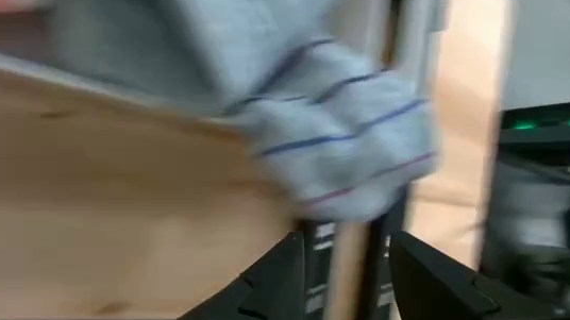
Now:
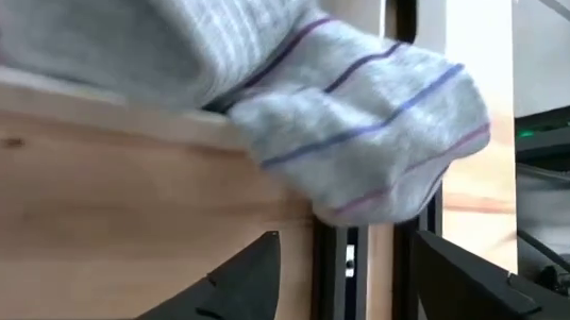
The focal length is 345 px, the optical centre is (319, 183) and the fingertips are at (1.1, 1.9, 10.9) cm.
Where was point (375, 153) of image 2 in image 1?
[345, 159]
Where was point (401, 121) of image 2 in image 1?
[367, 136]
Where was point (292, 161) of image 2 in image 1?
[279, 156]
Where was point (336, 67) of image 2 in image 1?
[324, 83]
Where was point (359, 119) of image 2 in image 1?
[335, 130]
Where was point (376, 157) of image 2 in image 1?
[346, 162]
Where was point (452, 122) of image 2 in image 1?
[410, 141]
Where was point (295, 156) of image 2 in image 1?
[281, 153]
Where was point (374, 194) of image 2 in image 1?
[343, 191]
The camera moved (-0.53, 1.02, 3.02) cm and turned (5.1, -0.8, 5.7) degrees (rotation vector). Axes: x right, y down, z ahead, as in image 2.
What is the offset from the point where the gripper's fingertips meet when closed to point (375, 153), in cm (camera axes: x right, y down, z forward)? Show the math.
Match in image 1: (345, 159)
Lens distortion: small
With the camera's turn undone = (345, 159) rotated by (-5.1, 0.8, -5.7) degrees = (349, 187)
Parallax in y = 187 - 153 = 34 px
Pixels from centre = 187 - 183 = 4 px
Depth = (focal length * move down - pixels from centre * move ahead) / parallax = (345 * 1.02 - 4 * 3.02) / 34 = (351.9 - 12.08) / 34 = 339.82 / 34 = 10.0 cm
Right of the camera = (x - centre x) * depth / focal length = (375 - 319) * 10.0 / 345 = 1.6 cm
Down from the camera = (y - centre y) * depth / focal length = (153 - 183) * 10.0 / 345 = -0.9 cm
From the fingertips = (right, down, depth) - fingertips = (1.6, -0.9, 10.0) - (1.1, 1.9, 10.9) = (0.5, -2.8, -0.9) cm
If I closed now, would that point be between the fingertips? no
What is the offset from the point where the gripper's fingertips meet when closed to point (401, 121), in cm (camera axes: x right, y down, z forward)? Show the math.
Match in image 1: (367, 136)
Lens distortion: small
With the camera's turn undone = (367, 136) rotated by (-5.1, 0.8, -5.7) degrees = (368, 162)
Parallax in y = 162 - 121 = 41 px
Pixels from centre = 162 - 183 = -21 px
Depth = (focal length * move down - pixels from centre * move ahead) / parallax = (345 * 1.02 - (-21) * 3.02) / 41 = (351.9 - (-63.42)) / 41 = 415.32 / 41 = 10.1 cm
Right of the camera = (x - centre x) * depth / focal length = (401 - 319) * 10.1 / 345 = 2.4 cm
Down from the camera = (y - centre y) * depth / focal length = (121 - 183) * 10.1 / 345 = -1.8 cm
From the fingertips = (right, down, depth) - fingertips = (2.4, -1.8, 10.1) - (1.1, 1.9, 10.9) = (1.3, -3.7, -0.8) cm
If I closed now, would that point be between the fingertips? no
